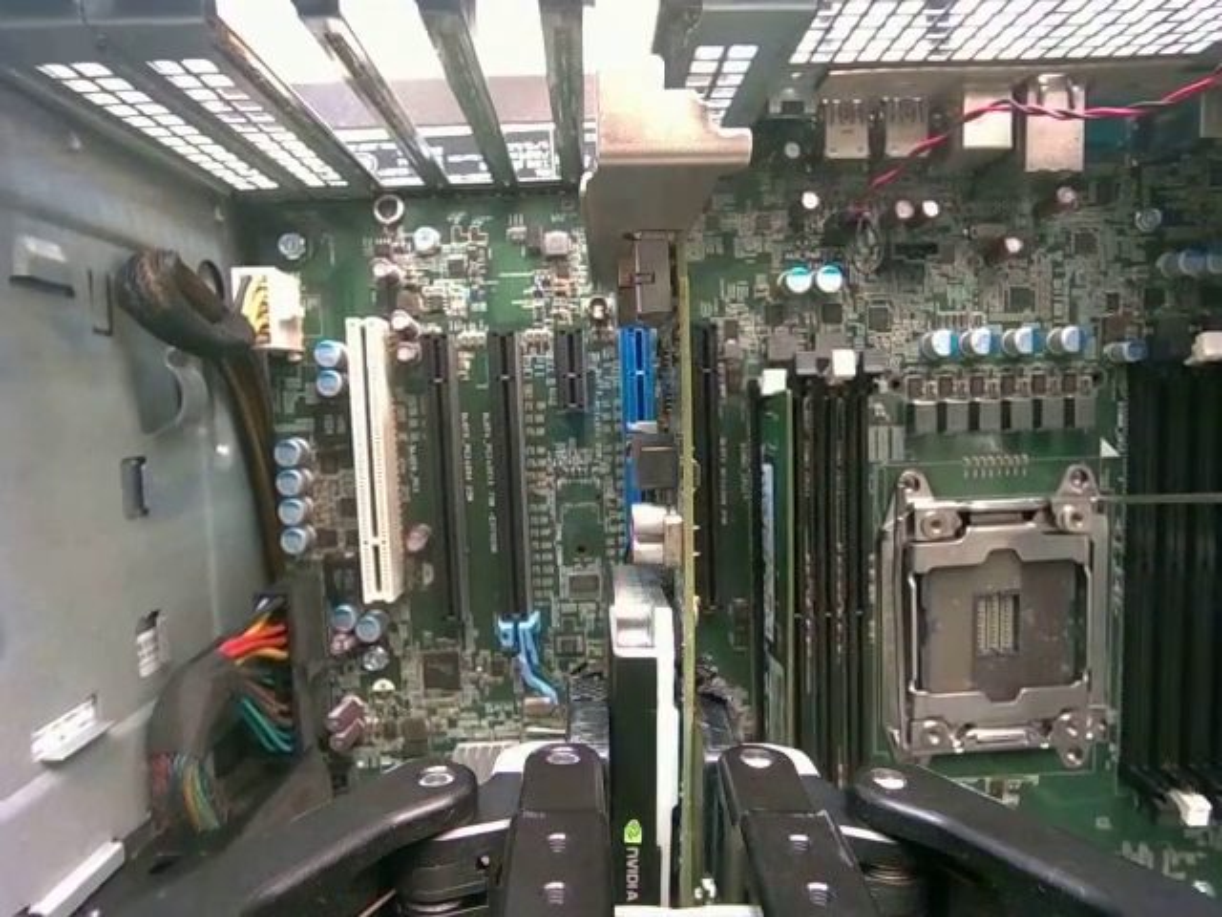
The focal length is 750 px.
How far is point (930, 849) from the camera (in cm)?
9.2
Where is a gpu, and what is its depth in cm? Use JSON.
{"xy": [646, 658], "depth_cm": 12.1}
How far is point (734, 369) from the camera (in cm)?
23.8
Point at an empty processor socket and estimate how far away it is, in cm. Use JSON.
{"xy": [995, 610], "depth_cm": 24.5}
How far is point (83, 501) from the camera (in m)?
0.16
